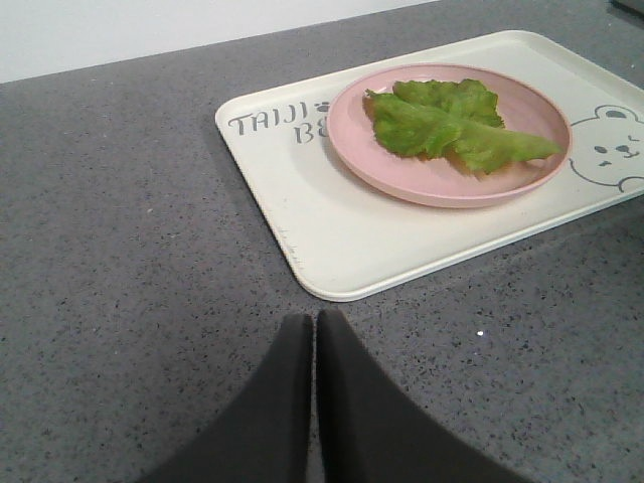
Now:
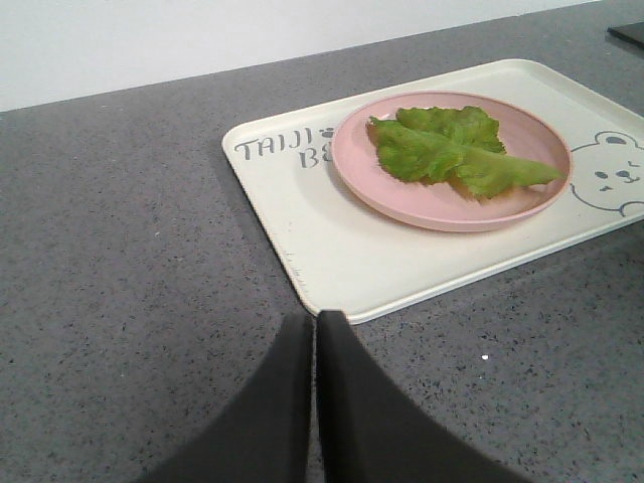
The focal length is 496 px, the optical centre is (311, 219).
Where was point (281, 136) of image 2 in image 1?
[275, 110]
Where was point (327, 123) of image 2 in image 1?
[322, 97]
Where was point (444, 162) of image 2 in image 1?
[442, 137]
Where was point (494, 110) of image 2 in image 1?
[493, 83]
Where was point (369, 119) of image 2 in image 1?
[366, 92]
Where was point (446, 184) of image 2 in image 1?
[443, 159]
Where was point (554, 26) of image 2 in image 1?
out of view
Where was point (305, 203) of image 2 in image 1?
[300, 179]
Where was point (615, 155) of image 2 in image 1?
[615, 129]
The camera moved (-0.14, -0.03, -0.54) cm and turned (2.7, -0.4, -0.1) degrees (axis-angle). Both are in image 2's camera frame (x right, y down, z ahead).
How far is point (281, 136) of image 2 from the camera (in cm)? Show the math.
In image 1: (275, 110)
Lens distortion: small
With the camera's turn undone = (275, 110) rotated by (-2.7, 0.4, 0.1) degrees = (279, 134)
Parallax in x = 279 - 281 = -2 px, too small to triangulate
Depth by eye ~ 49.9 cm
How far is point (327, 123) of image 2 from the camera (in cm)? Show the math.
In image 1: (322, 97)
Lens distortion: small
With the camera's turn undone = (322, 97) rotated by (-2.7, 0.4, 0.1) degrees = (326, 122)
Parallax in x = 326 - 327 = -1 px, too small to triangulate
Depth by eye ~ 51.4 cm
